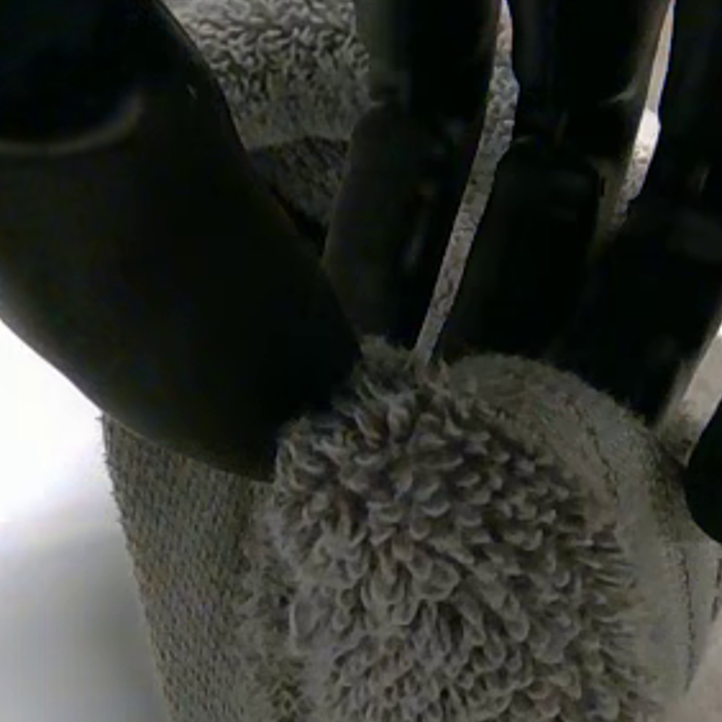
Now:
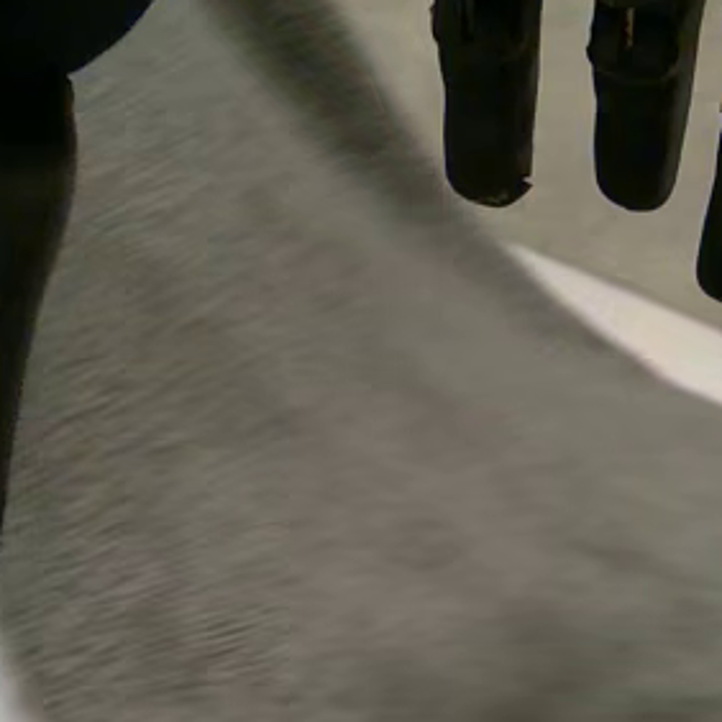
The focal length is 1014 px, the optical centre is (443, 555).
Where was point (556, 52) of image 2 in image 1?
out of view
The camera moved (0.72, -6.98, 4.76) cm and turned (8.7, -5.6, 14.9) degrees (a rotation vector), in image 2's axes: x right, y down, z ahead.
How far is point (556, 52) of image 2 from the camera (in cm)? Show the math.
Match in image 1: out of view, so can't triangulate
Depth ≈ 75.9 cm
